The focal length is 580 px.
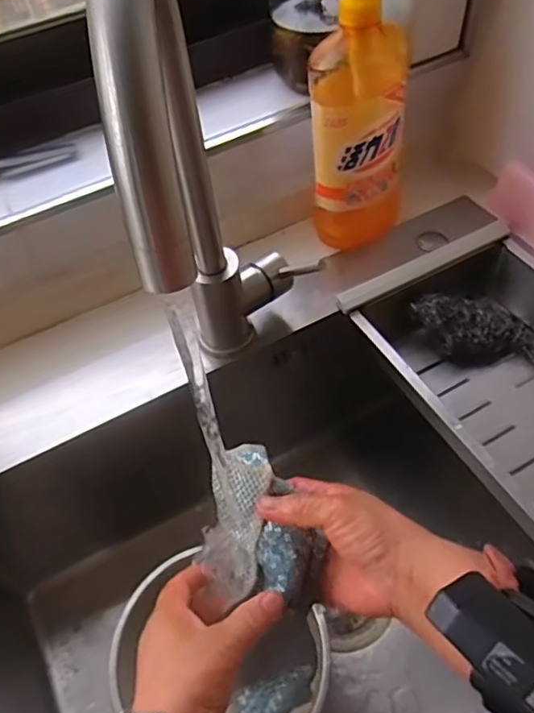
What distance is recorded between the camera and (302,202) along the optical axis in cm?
64.4

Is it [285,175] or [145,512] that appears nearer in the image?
[285,175]

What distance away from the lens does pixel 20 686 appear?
0.514 meters

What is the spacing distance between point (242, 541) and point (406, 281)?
0.322 meters

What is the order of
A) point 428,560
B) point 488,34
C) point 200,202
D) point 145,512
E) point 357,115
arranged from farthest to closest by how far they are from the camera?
point 145,512 > point 488,34 > point 357,115 > point 200,202 > point 428,560

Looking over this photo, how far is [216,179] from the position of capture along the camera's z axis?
0.601 m

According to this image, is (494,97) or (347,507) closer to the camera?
(347,507)

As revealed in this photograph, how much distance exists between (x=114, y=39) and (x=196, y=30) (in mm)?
717

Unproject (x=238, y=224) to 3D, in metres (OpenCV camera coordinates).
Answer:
(-0.032, -0.144, 0.629)

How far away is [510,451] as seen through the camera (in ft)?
1.765

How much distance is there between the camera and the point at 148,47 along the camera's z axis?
19.6 cm

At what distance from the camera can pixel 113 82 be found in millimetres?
193

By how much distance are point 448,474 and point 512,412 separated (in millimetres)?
112

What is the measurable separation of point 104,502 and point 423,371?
456 mm

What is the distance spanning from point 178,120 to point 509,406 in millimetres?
399

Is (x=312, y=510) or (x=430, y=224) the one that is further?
(x=430, y=224)

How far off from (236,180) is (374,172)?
14.6 cm

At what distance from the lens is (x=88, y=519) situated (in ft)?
2.538

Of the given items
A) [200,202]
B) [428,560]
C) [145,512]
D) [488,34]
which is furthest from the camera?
[145,512]

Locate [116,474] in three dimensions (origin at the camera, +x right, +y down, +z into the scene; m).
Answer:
(-0.203, 0.158, 0.783)

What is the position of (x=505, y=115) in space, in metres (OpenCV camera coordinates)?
(0.255, -0.258, 0.624)

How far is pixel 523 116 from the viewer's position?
60.8 cm

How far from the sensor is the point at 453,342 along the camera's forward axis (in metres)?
0.573
